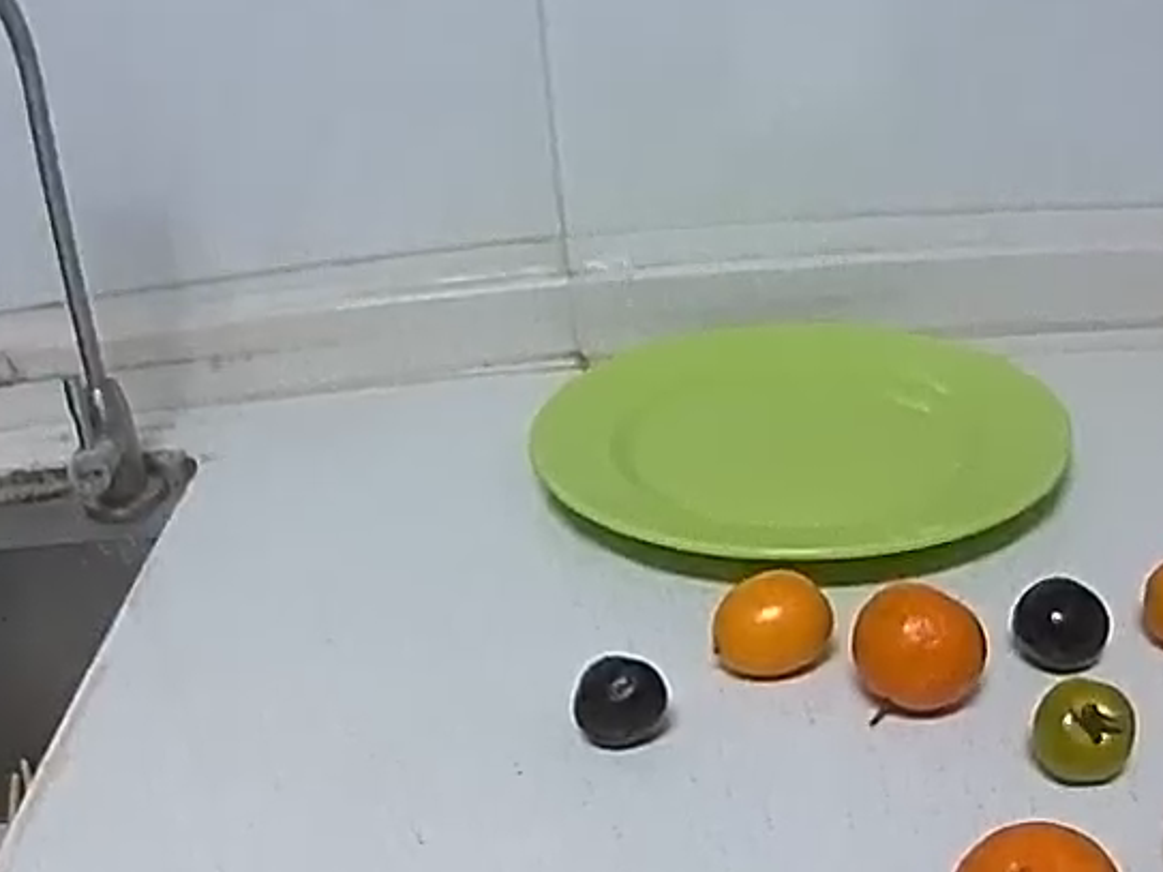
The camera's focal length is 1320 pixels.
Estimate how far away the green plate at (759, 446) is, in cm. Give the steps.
Real size ≈ 21.4 cm
Opposite edges: (530, 446), (1069, 446)
Size in pixels = 1069 - 530 = 539 px
Distance from the camera = focal length · real size / size in pixels = 1320 · 21.4 / 539 = 52.4 cm
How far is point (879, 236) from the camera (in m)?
0.631
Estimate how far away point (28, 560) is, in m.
0.570
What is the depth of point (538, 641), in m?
0.435
